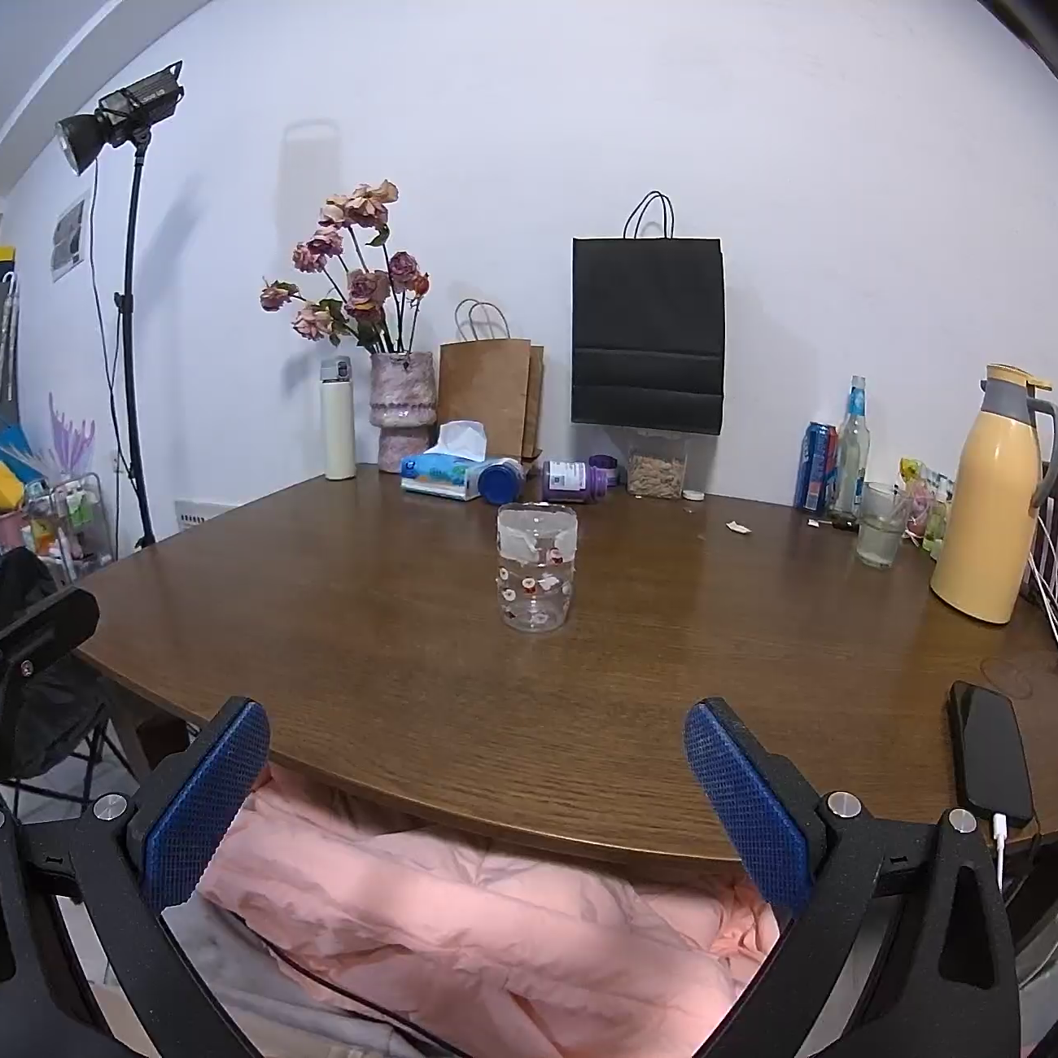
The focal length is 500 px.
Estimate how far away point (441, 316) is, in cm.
93.2
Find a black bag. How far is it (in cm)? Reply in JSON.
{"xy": [645, 299], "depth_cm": 68.8}
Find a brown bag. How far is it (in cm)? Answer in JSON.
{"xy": [491, 380], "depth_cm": 87.6}
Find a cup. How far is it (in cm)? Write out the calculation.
Location: (536, 534)
Endpoints: (535, 632), (537, 504)
Size in pixels = √((537 - 535)² + (632 - 504)²) = 128 px
True size ≈ 10.5 cm
Distance = focal length · true size / size in pixels = 500 · 10.5 / 128 = 41.0 cm
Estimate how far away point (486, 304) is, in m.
0.894
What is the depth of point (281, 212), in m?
0.953
